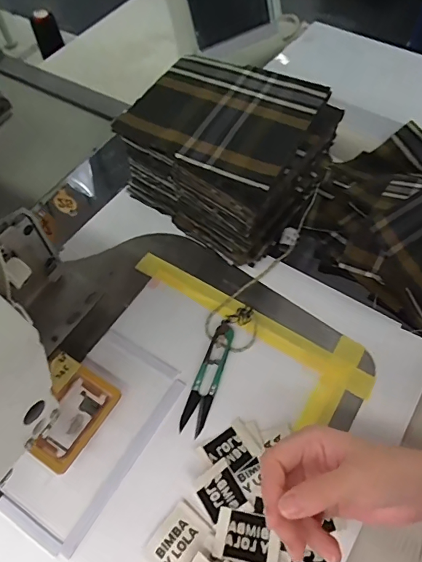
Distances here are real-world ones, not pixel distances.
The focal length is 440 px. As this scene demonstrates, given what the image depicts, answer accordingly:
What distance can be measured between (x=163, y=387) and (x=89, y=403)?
0.07 metres

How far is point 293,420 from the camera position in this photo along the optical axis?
0.39 metres

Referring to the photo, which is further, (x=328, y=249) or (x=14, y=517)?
(x=328, y=249)

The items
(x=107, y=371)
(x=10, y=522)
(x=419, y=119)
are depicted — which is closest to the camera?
(x=10, y=522)

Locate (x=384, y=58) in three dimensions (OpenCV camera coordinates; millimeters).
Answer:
(268, -343, 679)

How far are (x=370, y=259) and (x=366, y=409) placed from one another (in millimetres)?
152

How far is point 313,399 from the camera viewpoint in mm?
397

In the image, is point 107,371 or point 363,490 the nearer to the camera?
point 363,490

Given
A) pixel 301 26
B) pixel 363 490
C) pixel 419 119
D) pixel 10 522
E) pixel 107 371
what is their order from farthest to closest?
pixel 419 119, pixel 301 26, pixel 107 371, pixel 10 522, pixel 363 490

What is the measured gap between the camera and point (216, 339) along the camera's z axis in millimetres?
426

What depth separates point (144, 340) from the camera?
1.421ft

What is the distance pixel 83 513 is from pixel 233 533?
0.397ft

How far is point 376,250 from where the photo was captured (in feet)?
1.48

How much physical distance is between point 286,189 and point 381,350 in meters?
0.18

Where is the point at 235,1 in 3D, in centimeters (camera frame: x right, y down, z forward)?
(3.4, -39.7, 62.6)

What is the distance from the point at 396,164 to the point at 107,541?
1.671 ft

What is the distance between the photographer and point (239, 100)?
1.416 feet

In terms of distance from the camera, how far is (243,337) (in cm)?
42.5

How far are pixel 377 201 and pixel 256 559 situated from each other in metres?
0.36

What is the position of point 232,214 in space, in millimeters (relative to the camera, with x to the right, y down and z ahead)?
(19, -61, 405)

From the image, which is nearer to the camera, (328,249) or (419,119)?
(328,249)

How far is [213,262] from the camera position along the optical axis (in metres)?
0.47

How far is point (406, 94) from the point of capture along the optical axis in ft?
2.47
